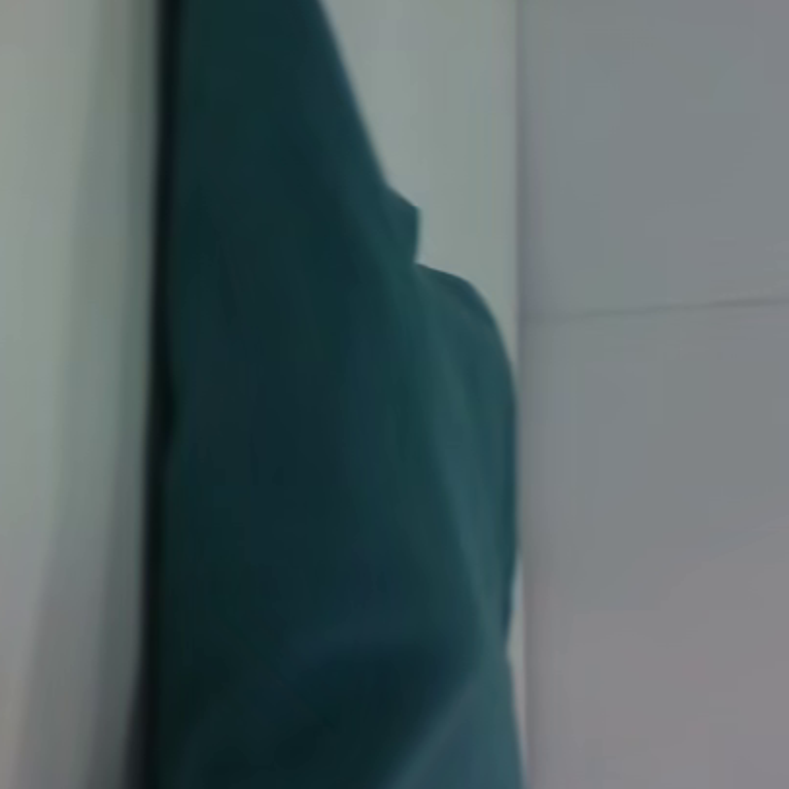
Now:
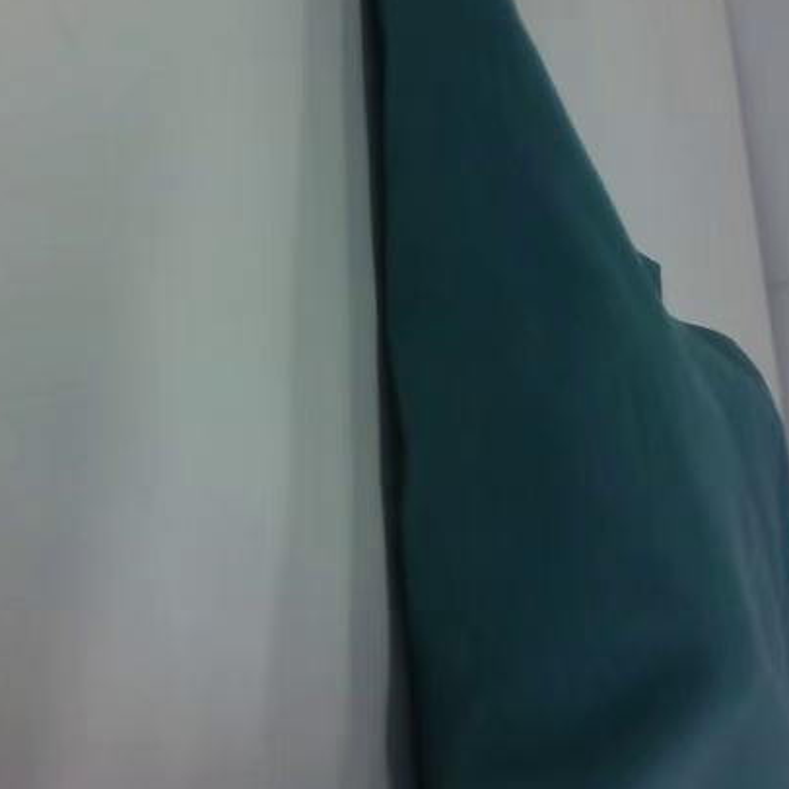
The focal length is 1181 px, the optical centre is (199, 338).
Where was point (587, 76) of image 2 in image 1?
[360, 59]
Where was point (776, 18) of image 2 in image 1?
[563, 59]
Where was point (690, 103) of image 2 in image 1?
[468, 121]
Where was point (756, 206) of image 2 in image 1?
[520, 238]
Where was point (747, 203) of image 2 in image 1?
[511, 232]
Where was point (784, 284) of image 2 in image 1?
[535, 315]
